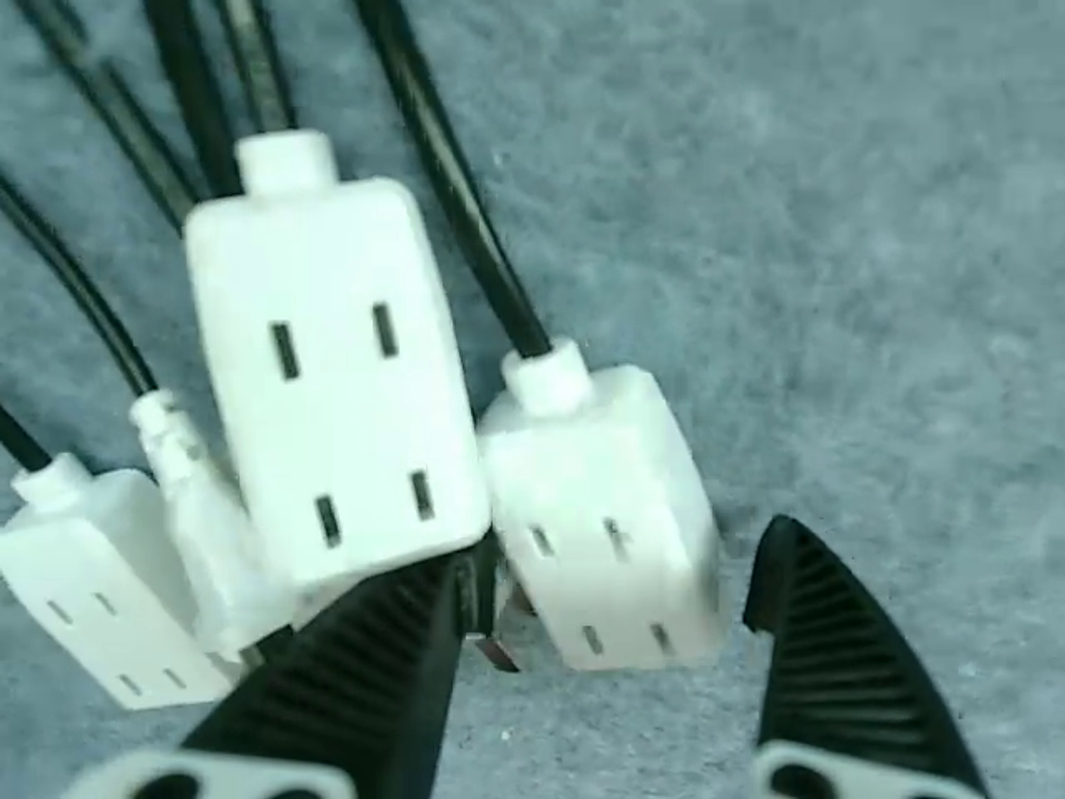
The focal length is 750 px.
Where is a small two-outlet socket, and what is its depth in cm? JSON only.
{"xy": [608, 498], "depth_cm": 10.8}
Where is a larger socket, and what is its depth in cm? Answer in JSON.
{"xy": [331, 392], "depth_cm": 9.6}
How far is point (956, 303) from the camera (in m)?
0.107
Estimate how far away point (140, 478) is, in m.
0.146
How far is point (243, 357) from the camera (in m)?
0.093
